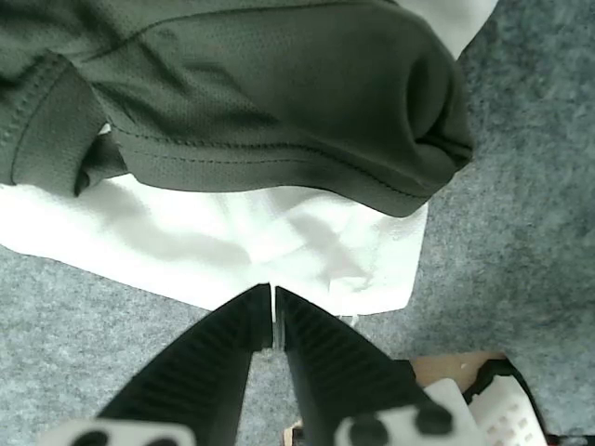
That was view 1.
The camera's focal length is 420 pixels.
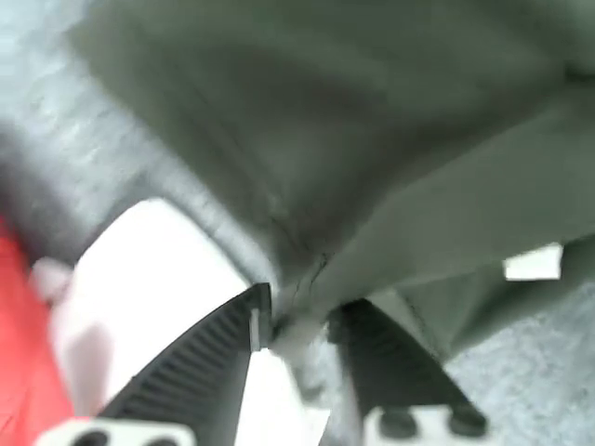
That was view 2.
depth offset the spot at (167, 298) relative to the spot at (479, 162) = 2.6 centimeters.
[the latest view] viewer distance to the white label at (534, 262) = 14.2 centimeters.
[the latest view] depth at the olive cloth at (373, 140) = 13.9 centimeters.
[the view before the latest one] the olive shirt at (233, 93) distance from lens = 13.2 centimeters.
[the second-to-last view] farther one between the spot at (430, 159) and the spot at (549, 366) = The spot at (549, 366).
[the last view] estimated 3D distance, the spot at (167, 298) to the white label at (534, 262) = 12.9 centimeters.
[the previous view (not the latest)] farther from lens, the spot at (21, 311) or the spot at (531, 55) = The spot at (21, 311).
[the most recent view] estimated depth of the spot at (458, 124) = 13.5 centimeters.
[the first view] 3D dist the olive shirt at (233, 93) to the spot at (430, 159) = 6.4 centimeters.
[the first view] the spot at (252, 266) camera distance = 15.0 centimeters.
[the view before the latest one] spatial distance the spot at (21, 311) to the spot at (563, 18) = 26.5 centimeters.
